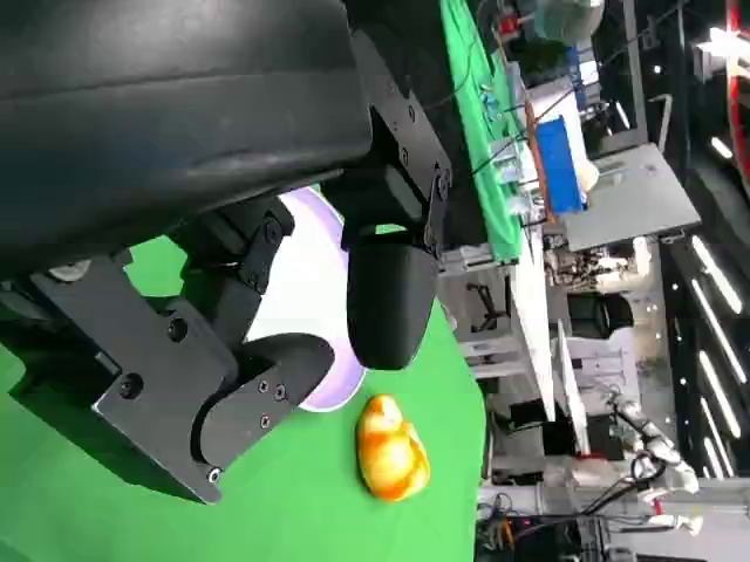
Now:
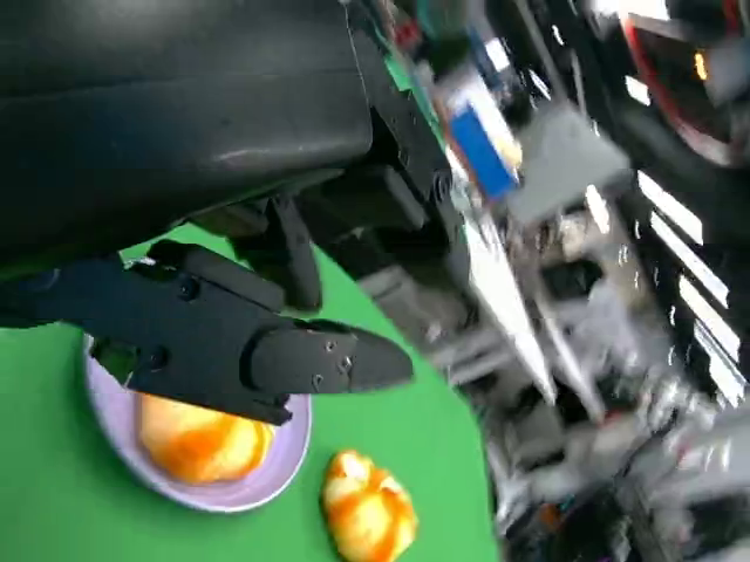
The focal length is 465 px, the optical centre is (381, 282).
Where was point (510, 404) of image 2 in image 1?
[505, 413]
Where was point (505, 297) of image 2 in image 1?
[535, 313]
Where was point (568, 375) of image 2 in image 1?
[568, 404]
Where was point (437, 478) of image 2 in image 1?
[444, 448]
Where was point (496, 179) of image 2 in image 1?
[564, 196]
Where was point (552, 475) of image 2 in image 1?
[522, 493]
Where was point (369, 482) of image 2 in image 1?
[399, 427]
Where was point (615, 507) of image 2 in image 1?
[575, 538]
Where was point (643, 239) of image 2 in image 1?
[679, 298]
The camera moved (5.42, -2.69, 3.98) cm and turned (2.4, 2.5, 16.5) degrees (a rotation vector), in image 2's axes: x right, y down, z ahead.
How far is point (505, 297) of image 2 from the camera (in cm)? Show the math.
Match in image 1: (535, 313)
Lens distortion: small
Without the rotation = (535, 313) rotated by (-2.4, -2.5, -16.5) degrees = (518, 290)
Shift in x = 518 - 505 = 13 px
Pixels from centre = 518 - 381 = 137 px
Depth = (focal length * move right - pixels from centre * move ahead) / shift = (465 * 5.42 - 137 * 3.98) / 13 = (2520.3 - 545.26) / 13 = 1975.04 / 13 = 151.9 cm
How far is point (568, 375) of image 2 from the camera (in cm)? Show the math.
Match in image 1: (568, 404)
Lens distortion: small
Without the rotation = (568, 404) rotated by (-2.4, -2.5, -16.5) degrees = (576, 367)
Shift in x = 576 - 568 = 8 px, too small to triangulate
Estimated depth ≈ 215.1 cm
